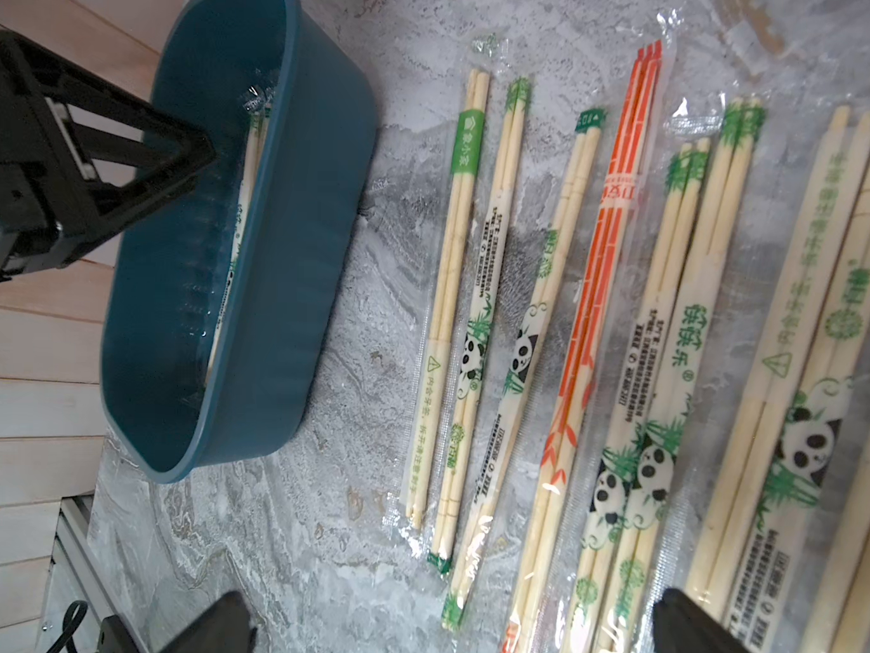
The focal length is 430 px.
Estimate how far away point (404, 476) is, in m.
0.21
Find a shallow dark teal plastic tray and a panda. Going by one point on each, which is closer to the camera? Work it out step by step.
Shallow dark teal plastic tray: pixel (151, 321), depth ~ 30.2 cm
Panda: pixel (655, 469), depth ~ 14.1 cm
Depths: 14.1 < 30.2
Closer: panda
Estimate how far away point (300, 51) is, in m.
0.19
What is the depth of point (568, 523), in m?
0.16
